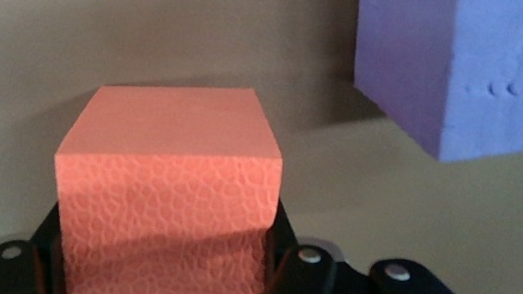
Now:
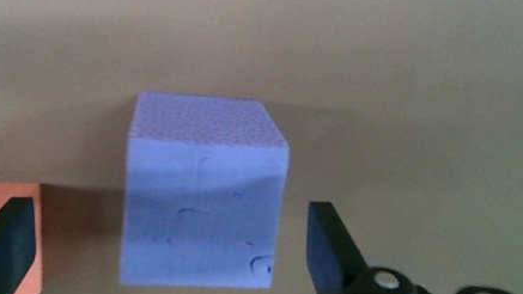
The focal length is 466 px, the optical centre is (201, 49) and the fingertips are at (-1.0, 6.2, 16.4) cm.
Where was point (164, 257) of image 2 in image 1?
[501, 114]
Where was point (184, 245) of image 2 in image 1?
out of view
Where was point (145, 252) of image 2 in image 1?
[475, 112]
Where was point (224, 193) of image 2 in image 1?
out of view
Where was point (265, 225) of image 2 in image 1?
out of view
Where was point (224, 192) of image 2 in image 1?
out of view
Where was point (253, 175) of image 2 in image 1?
out of view
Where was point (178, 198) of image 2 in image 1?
out of view
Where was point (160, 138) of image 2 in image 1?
out of view
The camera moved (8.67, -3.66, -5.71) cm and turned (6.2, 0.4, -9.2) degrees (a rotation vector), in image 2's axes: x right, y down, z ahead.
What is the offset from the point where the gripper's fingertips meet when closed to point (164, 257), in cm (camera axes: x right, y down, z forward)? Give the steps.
In image 1: (501, 114)
Lens distortion: small
With the camera's turn undone = (501, 114) rotated by (-6.2, -0.4, 9.2) degrees = (486, 214)
Shift in x = 486 - 164 = 322 px
Pixels from centre = 486 - 201 = 285 px
Depth = (focal length · move right - pixels from centre · move ahead) / shift = (466 · 8.67 - 285 · (-5.71)) / 322 = (4040.22 - (-1627.35)) / 322 = 5667.57 / 322 = 17.6 cm
Right of the camera = (x - centre x) · depth / focal length = (164 - 201) · 17.6 / 466 = -1.4 cm
Down from the camera = (y - centre y) · depth / focal length = (257 - 49) · 17.6 / 466 = 7.9 cm
Offset = (right, down, depth) - fingertips = (-1.4, 7.9, 17.6) - (-1.0, 6.2, 16.4) = (-0.4, 1.7, 1.2) cm
If I closed now, would that point be between the fingertips? no
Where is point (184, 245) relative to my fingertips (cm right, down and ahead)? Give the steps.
In image 1: out of view, so can't triangulate
Depth by eye ≈ 17.4 cm
Right of the camera = (x - centre x) · depth / focal length = (184 - 201) · 17.4 / 466 = -0.6 cm
Down from the camera = (y - centre y) · depth / focal length = (245 - 49) · 17.4 / 466 = 7.3 cm
Offset = (right, down, depth) - fingertips = (-0.6, 7.3, 17.4) - (-1.0, 6.2, 16.4) = (0.4, 1.1, 1.0) cm
If I closed now, would that point be between the fingertips? maybe
